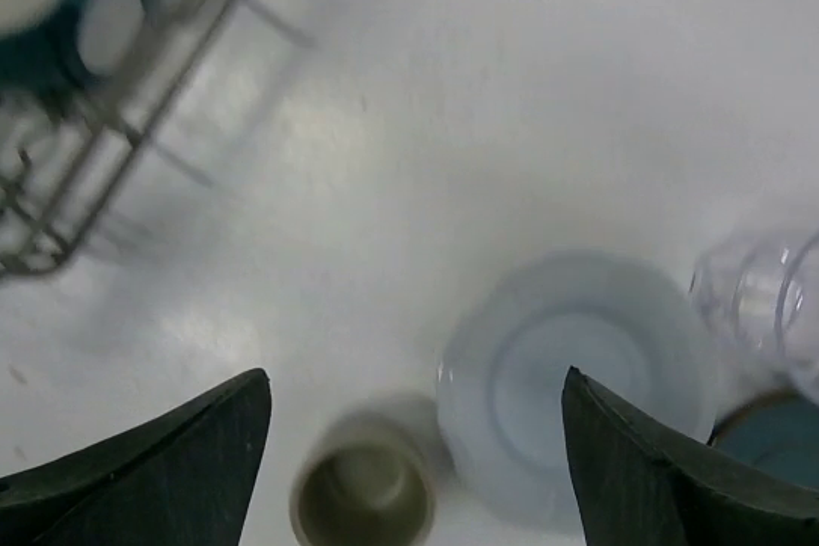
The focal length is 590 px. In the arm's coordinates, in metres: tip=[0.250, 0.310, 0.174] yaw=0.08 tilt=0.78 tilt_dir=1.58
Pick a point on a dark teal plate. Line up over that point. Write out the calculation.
Dark teal plate: at (812, 448)
Spot straight below the gripper: (407, 316)
Offset right in the picture ≈ 0.231 m
Offset up in the picture ≈ -0.078 m
Picture right, in the arm's axes = (cos(yaw), sin(yaw)) = (cos(0.08), sin(0.08)) = (0.997, 0.080)
Picture up, in the arm's axes = (-sin(yaw), cos(yaw)) = (-0.080, 0.997)
Move = offset right × picture right + offset up × picture up = 0.231 × (0.997, 0.080) + (-0.078) × (-0.080, 0.997) = (0.237, -0.059) m
Goal = tip + move = (0.250, 0.310) + (0.237, -0.059) = (0.487, 0.251) m
Distance to move = √(0.237² + (-0.059)²) = 0.244 m
Lined up to begin with (within 0.02 m)? 0.244 ≥ 0.02, so no
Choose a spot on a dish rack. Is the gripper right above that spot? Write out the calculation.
Dish rack: at (32, 166)
Spot straight below the gripper: (407, 316)
Offset right in the picture ≈ -0.184 m
Offset up in the picture ≈ 0.077 m
Picture right, in the arm's axes = (cos(yaw), sin(yaw)) = (cos(0.08), sin(0.08)) = (0.997, 0.080)
Picture up, in the arm's axes = (-sin(yaw), cos(yaw)) = (-0.080, 0.997)
Move = offset right × picture right + offset up × picture up = -0.184 × (0.997, 0.080) + 0.077 × (-0.080, 0.997) = (-0.190, 0.062) m
Goal = tip + move = (0.250, 0.310) + (-0.190, 0.062) = (0.060, 0.372) m
Distance to move = √((-0.190)² + 0.062²) = 0.200 m
Lined up (within 0.02 m)? 0.200 ≥ 0.02, so no
